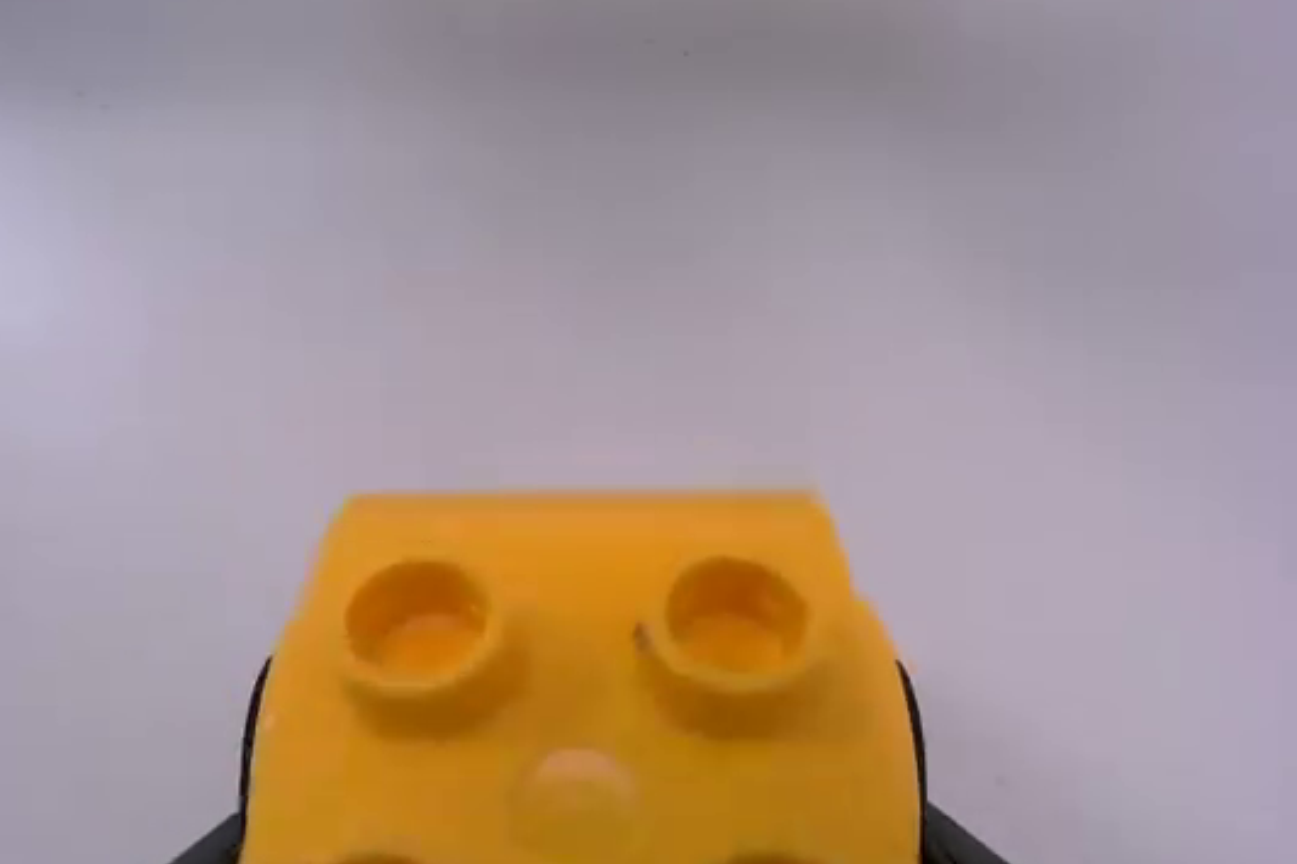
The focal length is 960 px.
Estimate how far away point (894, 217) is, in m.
0.190
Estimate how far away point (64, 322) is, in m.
0.169
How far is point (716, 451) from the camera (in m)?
0.147
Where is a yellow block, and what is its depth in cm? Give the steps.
Location: (585, 818)
Edge pixels: (251, 790), (916, 790)
Size in pixels = 916 − 251 = 665 px
Real size ≈ 5.3 cm
Distance = focal length × real size ÷ size in pixels = 960 × 5.3 ÷ 665 = 7.7 cm
